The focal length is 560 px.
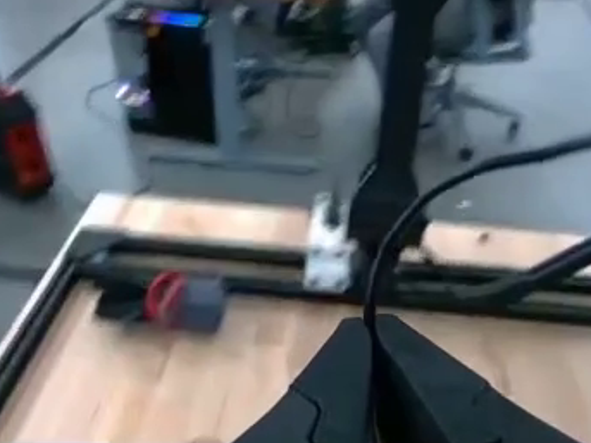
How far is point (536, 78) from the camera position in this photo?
3.093 meters

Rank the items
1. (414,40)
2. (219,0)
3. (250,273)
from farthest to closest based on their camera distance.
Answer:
(219,0) → (250,273) → (414,40)

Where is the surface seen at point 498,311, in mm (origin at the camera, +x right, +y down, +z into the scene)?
(242, 106, 652)

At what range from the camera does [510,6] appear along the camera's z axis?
209.1cm

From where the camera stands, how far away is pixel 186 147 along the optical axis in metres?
2.416

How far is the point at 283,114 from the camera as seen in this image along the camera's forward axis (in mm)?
2690

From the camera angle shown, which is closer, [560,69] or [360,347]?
[360,347]

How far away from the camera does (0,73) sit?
9.795 ft

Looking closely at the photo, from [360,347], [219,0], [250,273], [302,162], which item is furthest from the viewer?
[302,162]

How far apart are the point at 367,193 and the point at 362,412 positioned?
53.3cm

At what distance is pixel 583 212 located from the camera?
214.7 cm

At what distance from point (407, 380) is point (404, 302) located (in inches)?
23.59

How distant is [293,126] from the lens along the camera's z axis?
2.601 metres

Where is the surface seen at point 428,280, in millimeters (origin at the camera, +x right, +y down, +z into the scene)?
(163, 72, 682)

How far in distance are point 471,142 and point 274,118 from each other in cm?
91.5

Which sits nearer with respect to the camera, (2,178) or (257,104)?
(2,178)

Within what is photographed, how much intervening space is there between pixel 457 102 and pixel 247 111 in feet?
3.281

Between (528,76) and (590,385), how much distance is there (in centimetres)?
288.9

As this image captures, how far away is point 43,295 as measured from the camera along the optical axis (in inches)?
25.62

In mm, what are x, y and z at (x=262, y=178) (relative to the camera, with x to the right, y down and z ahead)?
(-130, -171, 2261)

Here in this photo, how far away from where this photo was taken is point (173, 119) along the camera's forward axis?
242.7 cm

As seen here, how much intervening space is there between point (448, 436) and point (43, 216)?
7.101 feet

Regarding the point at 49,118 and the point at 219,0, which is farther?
the point at 49,118
